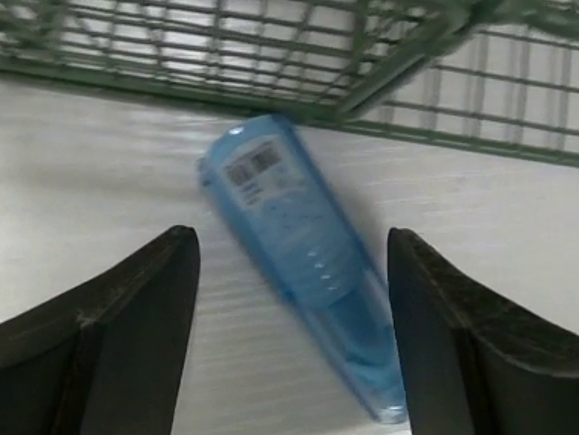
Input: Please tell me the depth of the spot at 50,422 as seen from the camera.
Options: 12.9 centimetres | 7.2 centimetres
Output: 7.2 centimetres
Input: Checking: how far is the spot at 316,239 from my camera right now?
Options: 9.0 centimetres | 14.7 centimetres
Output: 14.7 centimetres
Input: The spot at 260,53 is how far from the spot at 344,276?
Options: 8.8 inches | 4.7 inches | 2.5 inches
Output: 2.5 inches
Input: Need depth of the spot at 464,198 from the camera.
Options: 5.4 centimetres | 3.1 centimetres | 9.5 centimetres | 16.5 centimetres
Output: 16.5 centimetres
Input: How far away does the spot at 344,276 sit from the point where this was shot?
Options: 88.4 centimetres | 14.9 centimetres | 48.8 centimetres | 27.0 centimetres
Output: 14.9 centimetres
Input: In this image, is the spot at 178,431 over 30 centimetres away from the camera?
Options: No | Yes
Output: No
